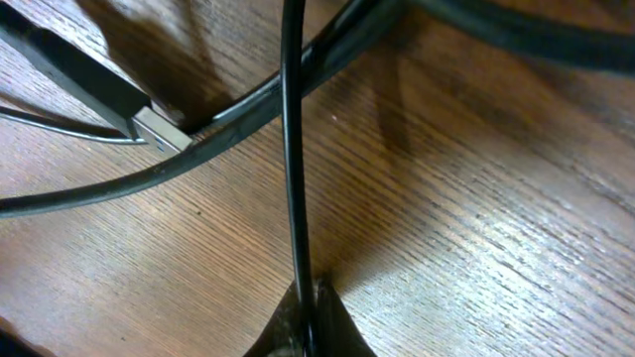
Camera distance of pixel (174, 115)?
8.4cm
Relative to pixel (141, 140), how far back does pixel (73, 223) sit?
4.1cm
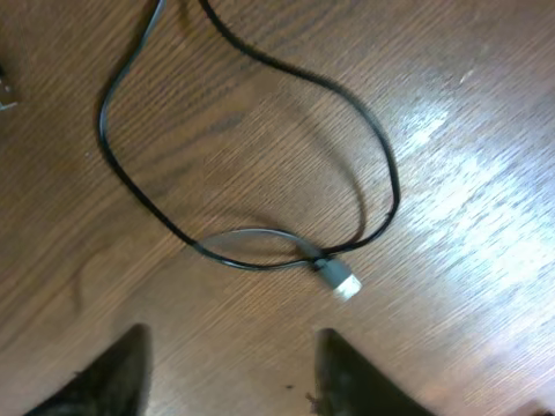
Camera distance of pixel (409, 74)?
19.1cm
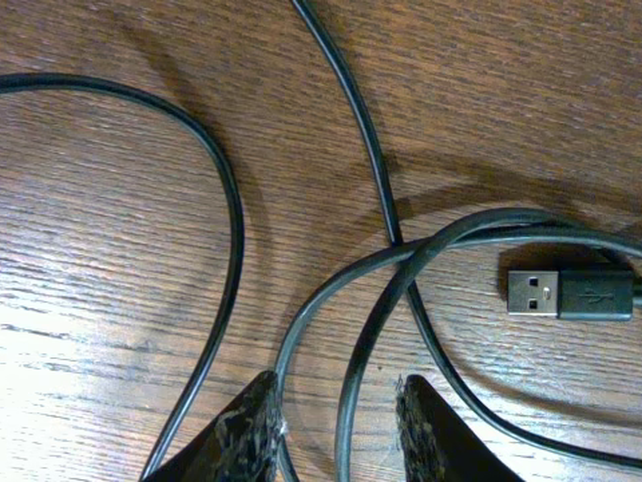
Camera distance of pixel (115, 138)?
11.3cm
